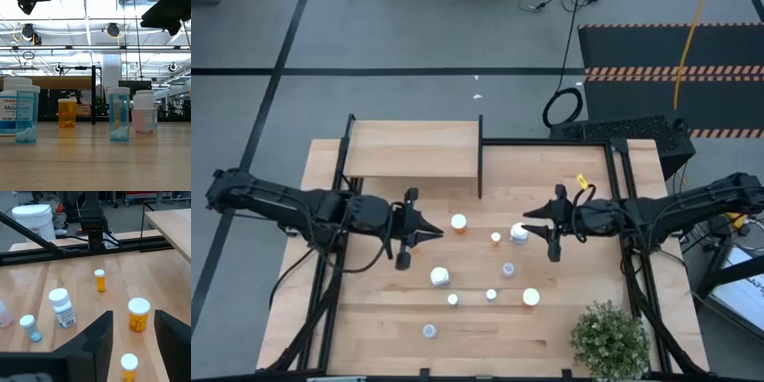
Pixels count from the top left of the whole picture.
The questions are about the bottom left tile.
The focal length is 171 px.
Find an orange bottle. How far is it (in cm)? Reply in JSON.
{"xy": [138, 314], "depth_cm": 33.5}
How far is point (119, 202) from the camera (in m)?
4.270
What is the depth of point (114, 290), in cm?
48.5
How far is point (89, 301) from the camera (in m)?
0.453
